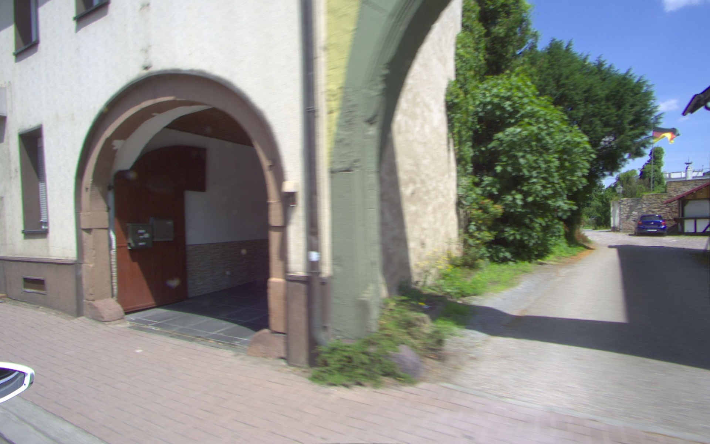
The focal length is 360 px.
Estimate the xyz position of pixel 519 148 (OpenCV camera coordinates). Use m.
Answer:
(4.06, -1.91, 8.96)

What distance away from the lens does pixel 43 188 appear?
6751mm

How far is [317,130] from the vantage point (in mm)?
3396

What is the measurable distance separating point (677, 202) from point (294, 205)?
34.8m

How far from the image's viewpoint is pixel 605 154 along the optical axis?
1232 cm

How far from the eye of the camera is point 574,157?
917 centimetres

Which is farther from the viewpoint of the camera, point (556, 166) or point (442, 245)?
point (556, 166)

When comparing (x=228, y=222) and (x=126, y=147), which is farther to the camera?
(x=228, y=222)

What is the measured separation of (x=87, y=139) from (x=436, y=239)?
5995 millimetres

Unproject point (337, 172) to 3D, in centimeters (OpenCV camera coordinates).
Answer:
(-17, -51, 344)

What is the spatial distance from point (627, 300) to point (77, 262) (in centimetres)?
874

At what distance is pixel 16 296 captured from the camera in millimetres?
6717

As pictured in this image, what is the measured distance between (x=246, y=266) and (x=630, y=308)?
7.33 metres

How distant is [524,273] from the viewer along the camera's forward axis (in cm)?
830

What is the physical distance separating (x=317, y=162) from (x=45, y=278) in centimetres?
569

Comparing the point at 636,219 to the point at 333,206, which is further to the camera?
the point at 636,219

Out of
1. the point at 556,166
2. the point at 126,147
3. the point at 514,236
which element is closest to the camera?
the point at 126,147

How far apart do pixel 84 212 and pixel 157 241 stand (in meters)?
1.17

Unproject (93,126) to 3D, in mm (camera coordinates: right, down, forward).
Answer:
(-3855, -1443, 5334)

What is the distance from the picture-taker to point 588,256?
11.8 metres

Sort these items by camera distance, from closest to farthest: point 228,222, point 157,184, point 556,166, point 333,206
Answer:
point 333,206 < point 157,184 < point 228,222 < point 556,166

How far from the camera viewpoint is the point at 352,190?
11.1 ft

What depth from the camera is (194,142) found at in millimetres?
7402
